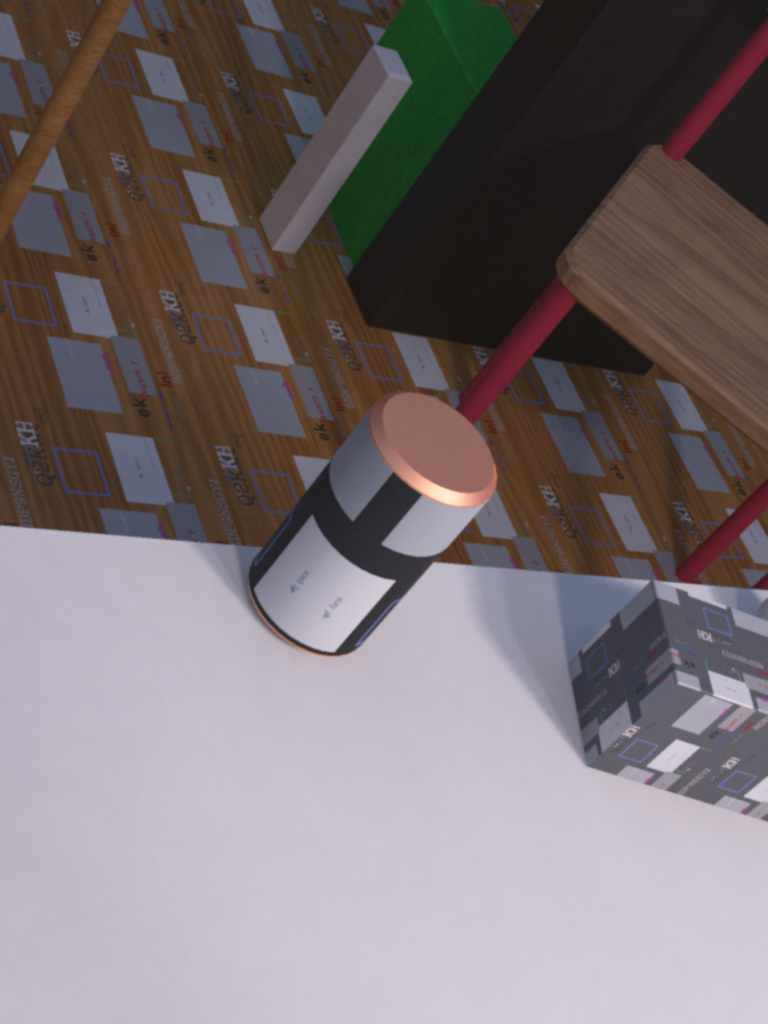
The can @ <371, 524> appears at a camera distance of 78.9 cm.
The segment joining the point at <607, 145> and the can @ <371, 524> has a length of 162.8 cm.
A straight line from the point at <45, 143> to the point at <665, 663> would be 129.6 cm long.
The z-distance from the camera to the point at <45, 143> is 196.6 cm.
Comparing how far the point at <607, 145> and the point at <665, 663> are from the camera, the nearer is the point at <665, 663>.
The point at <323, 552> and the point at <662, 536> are 175.2 cm apart.
